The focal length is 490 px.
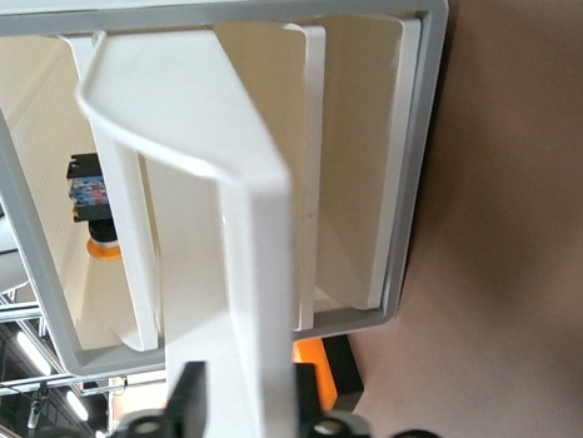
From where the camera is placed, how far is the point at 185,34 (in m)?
0.263

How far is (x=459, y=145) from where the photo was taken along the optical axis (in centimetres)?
31.8

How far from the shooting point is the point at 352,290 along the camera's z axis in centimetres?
45.6

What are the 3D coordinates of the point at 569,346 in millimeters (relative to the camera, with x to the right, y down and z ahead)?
(139, 63, 243)

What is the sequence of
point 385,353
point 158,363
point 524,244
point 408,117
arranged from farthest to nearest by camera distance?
point 385,353, point 158,363, point 408,117, point 524,244

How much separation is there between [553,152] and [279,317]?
18.3 centimetres

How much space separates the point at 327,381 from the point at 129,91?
0.442 meters

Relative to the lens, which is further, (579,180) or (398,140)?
(398,140)

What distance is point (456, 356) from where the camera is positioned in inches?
13.70

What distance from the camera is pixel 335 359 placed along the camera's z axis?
21.88 inches

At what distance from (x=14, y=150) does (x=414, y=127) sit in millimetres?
265

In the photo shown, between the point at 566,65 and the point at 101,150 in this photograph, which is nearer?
the point at 566,65

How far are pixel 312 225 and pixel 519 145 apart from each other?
5.95 inches

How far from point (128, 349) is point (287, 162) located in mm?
215

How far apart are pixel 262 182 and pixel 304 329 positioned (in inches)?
13.12

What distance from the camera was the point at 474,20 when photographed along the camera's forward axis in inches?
11.44

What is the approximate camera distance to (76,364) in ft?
1.283

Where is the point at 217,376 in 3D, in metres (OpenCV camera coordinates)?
(-0.054, 0.113, 0.345)

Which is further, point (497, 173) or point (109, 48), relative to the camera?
point (497, 173)

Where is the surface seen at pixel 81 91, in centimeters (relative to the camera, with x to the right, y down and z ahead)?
(-7.5, -4.5, 17.1)

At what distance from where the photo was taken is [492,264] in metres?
0.298

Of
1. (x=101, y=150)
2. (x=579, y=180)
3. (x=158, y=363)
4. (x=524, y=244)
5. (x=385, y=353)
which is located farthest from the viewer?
(x=385, y=353)

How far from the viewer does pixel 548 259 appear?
0.252 m
